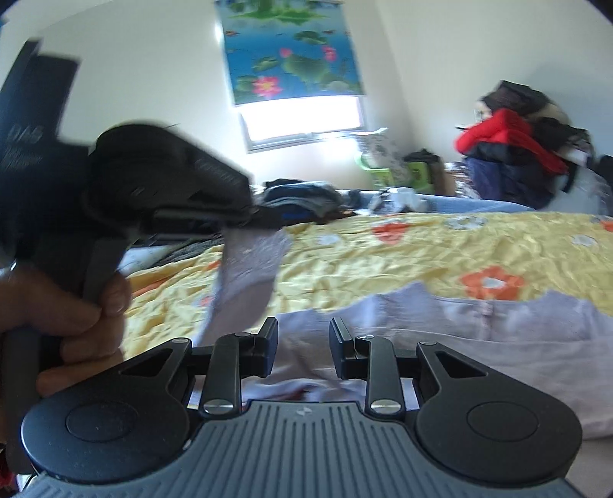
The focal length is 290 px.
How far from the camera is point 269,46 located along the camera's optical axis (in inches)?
76.92

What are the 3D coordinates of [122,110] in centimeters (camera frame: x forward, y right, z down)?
(166.7, -138.0, -112.1)

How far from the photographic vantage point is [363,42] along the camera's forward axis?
2.231 metres

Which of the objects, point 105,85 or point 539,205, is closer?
point 539,205

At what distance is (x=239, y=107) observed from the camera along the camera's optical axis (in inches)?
80.11

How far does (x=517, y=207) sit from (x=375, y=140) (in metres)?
1.723

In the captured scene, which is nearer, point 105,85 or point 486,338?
point 486,338

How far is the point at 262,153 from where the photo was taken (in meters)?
2.190

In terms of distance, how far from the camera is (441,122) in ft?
7.286

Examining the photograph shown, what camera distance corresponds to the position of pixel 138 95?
1.687 metres

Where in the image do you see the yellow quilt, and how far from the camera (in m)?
(383, 264), 0.519 m

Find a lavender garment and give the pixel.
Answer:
(479,345)

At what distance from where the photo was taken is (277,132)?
221.9 cm

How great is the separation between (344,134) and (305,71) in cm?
68.3

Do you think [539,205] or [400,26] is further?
[400,26]

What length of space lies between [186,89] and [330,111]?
127.0 cm

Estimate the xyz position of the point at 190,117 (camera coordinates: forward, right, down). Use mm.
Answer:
(1905, -866, -1070)

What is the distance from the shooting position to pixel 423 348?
8.3 centimetres

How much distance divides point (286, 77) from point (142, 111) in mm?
1219
